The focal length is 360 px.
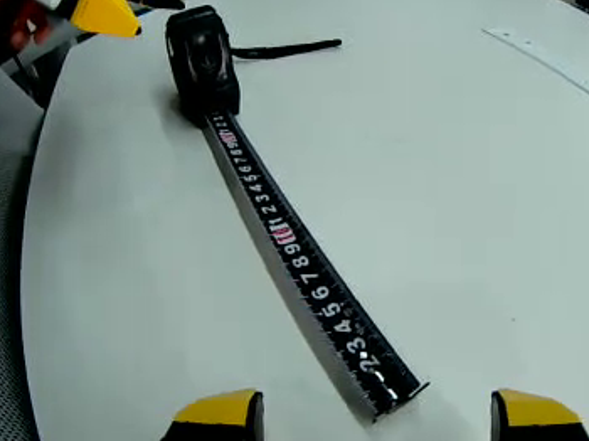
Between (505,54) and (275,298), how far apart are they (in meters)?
0.393

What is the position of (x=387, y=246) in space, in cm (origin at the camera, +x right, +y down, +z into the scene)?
(4.9, 1.4, 18.4)

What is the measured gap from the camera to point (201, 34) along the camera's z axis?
230 mm

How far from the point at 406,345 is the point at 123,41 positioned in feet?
1.862

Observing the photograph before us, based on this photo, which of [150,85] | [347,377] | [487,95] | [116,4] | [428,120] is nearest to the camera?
[347,377]

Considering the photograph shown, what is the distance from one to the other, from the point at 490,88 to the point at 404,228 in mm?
205

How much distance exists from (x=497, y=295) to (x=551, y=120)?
0.677ft

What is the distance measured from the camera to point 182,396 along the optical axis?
145 mm

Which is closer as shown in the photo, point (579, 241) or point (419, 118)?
point (579, 241)

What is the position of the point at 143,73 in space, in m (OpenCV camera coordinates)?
(-0.182, -0.166, 0.362)

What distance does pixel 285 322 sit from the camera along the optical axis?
0.163 m

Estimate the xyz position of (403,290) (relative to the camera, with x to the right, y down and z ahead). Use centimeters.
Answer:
(5.3, 3.5, 16.7)

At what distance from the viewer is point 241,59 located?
1.144ft

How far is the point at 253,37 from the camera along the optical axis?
1.276ft

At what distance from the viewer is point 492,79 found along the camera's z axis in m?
0.298

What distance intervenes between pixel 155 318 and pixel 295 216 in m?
0.093

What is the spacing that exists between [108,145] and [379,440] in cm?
29.1

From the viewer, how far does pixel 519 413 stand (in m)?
0.072

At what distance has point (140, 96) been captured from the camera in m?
0.325

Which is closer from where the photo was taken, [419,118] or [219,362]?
[219,362]

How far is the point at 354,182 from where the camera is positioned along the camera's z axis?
217 mm

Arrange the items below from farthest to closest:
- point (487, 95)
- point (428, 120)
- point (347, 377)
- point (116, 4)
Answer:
1. point (487, 95)
2. point (428, 120)
3. point (116, 4)
4. point (347, 377)

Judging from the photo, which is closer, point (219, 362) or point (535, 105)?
point (219, 362)
